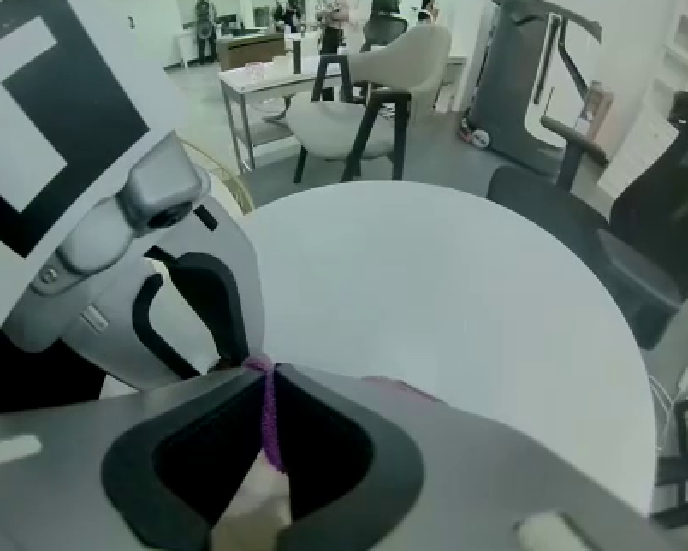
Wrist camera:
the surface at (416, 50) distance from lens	73.1 cm
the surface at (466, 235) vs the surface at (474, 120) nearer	the surface at (466, 235)
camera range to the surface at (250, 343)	14.0 cm
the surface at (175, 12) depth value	260.6 cm
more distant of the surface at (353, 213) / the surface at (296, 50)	the surface at (296, 50)
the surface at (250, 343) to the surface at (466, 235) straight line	24.4 cm
